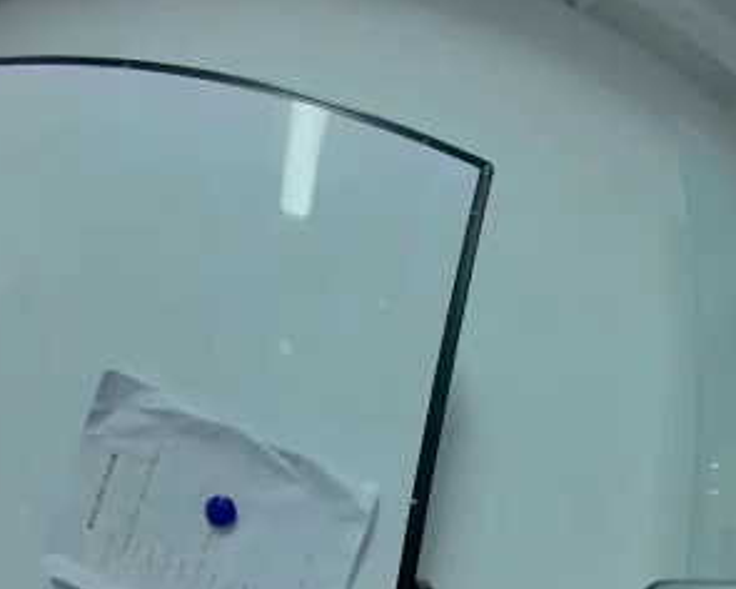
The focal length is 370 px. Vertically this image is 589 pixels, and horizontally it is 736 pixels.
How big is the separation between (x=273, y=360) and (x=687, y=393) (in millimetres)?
993

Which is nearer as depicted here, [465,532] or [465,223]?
[465,223]

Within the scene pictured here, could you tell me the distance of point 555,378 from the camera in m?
0.726

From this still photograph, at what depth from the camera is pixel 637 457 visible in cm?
65.1

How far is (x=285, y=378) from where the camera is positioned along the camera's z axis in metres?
0.376

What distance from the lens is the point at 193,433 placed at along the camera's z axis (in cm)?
34.1

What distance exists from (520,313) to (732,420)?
50.5cm

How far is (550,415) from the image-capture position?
27.14 inches

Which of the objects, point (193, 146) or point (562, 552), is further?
point (562, 552)

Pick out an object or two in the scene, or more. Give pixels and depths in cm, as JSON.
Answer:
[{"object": "sheet", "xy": [205, 515], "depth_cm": 31.2}]

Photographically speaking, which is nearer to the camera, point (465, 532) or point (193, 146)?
point (193, 146)

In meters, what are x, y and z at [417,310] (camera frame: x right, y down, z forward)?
(0.055, 0.017, 0.429)

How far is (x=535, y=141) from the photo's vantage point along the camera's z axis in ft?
3.414

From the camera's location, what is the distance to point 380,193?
1.587 feet

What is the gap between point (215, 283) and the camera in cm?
40.6

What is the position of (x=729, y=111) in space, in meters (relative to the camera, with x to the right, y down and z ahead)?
(1.860, -1.223, 1.528)

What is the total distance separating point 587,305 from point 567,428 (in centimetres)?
31.4

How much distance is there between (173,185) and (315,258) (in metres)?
0.189
